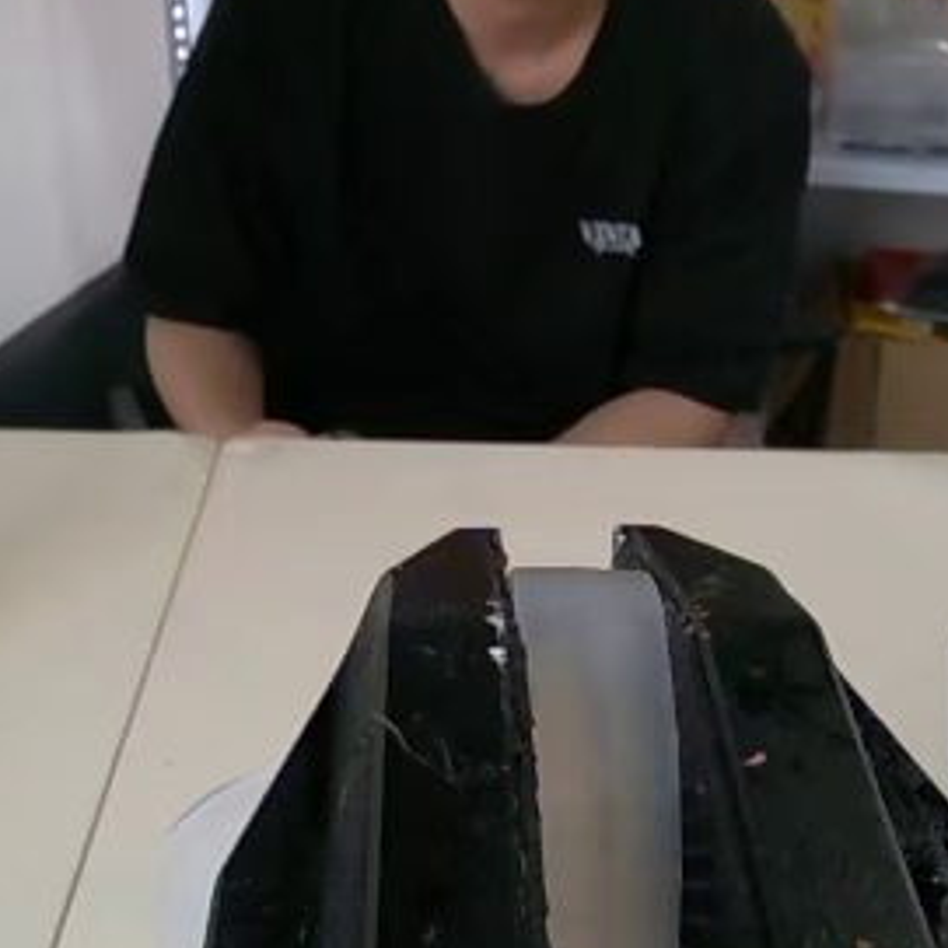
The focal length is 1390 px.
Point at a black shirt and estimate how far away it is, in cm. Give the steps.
Position in the image: (449, 264)
Edges: (156, 154), (803, 186)
Apparent size = √((803 - 156)² + (186 - 154)²) = 648 px
Actual size ≈ 45.6 cm
Distance = focal length × actual size / apparent size = 1390 × 45.6 / 648 = 97.8 cm
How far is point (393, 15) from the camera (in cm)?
92.2
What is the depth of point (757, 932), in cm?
6.2
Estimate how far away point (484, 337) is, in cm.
99.6
